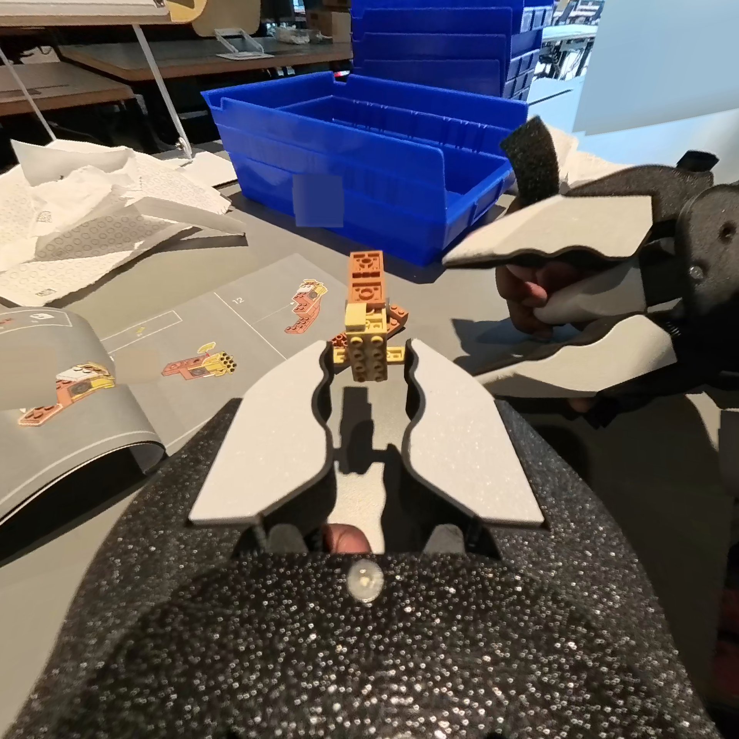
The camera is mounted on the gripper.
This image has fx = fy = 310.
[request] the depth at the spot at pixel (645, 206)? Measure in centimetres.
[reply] Approximately 13.7cm
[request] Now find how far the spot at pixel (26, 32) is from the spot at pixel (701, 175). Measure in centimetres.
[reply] Approximately 395.3cm
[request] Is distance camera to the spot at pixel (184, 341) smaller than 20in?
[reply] Yes
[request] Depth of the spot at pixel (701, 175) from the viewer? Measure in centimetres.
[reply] Approximately 13.8cm
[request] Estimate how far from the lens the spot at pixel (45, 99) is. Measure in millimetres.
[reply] Approximately 1043mm
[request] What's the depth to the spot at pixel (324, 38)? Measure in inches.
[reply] Approximately 75.0in
